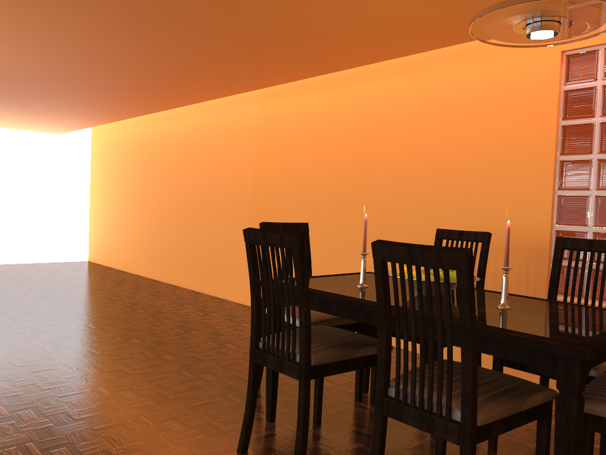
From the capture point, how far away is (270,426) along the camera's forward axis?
2.09m

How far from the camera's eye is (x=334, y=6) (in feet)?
7.13

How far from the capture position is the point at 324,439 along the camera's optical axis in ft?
6.56

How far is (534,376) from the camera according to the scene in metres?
2.73

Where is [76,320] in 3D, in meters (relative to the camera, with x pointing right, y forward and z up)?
(-1.63, 3.78, -0.67)

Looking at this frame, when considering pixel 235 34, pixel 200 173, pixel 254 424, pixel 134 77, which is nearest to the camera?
pixel 254 424

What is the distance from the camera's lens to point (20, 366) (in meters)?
2.70

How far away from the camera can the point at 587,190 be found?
8.39ft

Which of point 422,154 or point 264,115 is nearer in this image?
point 422,154

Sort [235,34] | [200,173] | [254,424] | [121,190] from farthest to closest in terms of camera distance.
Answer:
[121,190] > [200,173] > [235,34] > [254,424]

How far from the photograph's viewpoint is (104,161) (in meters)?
6.96

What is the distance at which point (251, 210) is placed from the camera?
179 inches

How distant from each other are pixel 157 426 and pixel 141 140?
4.67 metres

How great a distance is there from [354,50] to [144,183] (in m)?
3.97

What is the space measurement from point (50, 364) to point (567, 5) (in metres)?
2.78

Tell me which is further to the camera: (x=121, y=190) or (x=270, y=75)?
(x=121, y=190)

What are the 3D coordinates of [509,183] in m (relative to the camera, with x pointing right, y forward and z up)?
(1.12, 2.84, 0.24)

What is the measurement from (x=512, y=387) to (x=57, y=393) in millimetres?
1933

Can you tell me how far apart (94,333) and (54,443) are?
5.35 feet

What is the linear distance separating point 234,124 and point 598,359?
387 cm

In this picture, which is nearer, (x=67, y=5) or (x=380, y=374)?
(x=380, y=374)

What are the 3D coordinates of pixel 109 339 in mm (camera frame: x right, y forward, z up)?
(-1216, 3302, -702)

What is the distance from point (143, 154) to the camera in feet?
20.0
